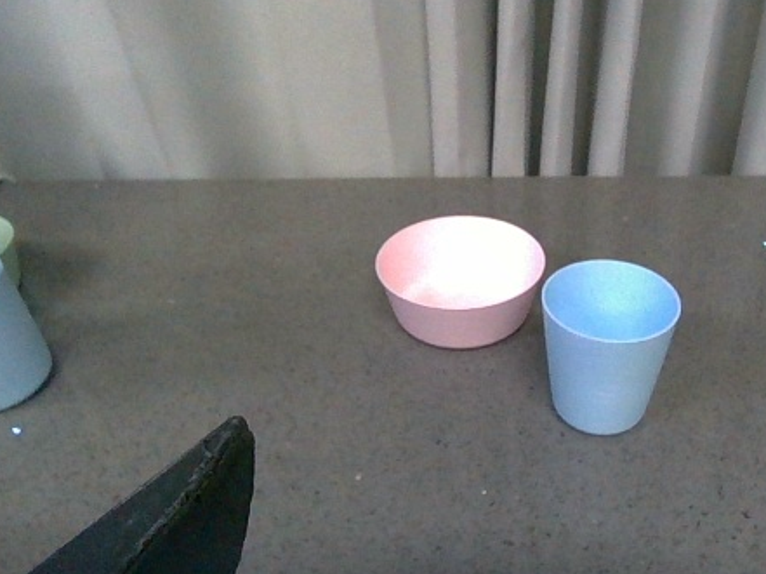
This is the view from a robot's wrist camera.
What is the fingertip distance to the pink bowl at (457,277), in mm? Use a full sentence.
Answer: The distance separating the pink bowl at (457,277) from the fingertips is 446 mm.
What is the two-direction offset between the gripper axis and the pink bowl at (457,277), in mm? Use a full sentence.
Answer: Move the gripper 27 mm to the left and 203 mm down.
